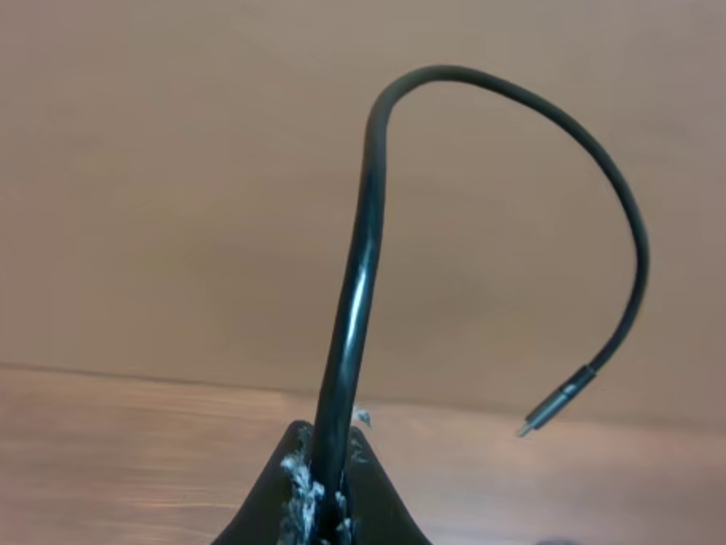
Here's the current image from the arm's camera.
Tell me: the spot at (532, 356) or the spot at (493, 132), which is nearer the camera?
spot at (493, 132)

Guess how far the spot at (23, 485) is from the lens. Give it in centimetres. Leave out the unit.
61.0

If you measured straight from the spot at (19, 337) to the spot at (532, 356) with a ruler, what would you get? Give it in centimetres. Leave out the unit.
69.1

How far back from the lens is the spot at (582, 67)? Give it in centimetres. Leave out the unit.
40.4

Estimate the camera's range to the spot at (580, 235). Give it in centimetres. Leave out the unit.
51.9

